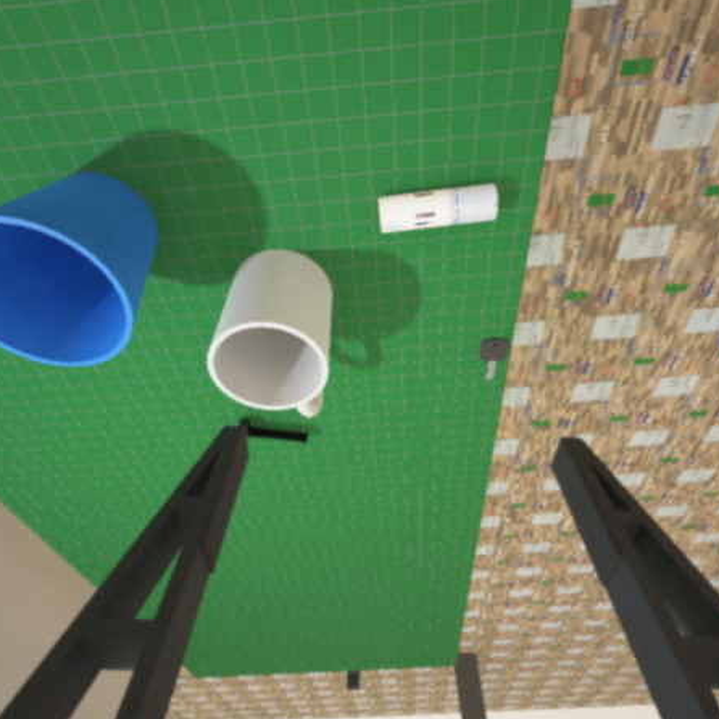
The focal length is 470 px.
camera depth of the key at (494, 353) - 0.379 metres.
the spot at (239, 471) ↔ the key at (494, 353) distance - 0.306 metres.
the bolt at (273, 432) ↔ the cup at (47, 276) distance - 0.212 metres.
